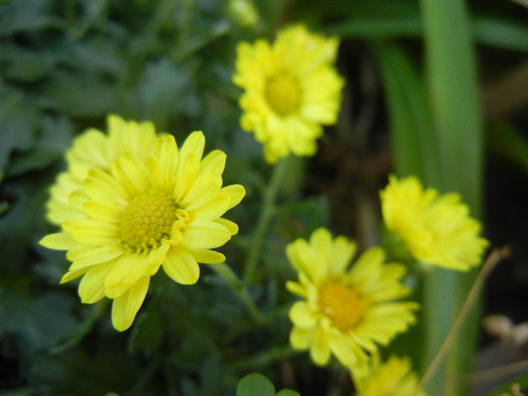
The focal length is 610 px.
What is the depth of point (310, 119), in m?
0.162
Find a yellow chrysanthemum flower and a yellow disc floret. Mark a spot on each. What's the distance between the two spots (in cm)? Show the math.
Yellow chrysanthemum flower: pixel (138, 213), depth ≈ 11.7 cm
Yellow disc floret: pixel (147, 220), depth ≈ 11.7 cm
Offset in the image plane ≈ 0.2 cm
Depth offset = 11.7 − 11.7 = 0.0 cm
Total distance = √(offset in the image plane² + depth offset²) = √(0.2² + 0.0²) = 0.2 cm
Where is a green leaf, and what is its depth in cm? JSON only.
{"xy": [407, 114], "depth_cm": 19.4}
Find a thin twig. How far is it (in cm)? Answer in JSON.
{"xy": [462, 314], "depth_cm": 14.1}
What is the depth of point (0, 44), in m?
0.157
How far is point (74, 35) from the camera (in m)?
0.162
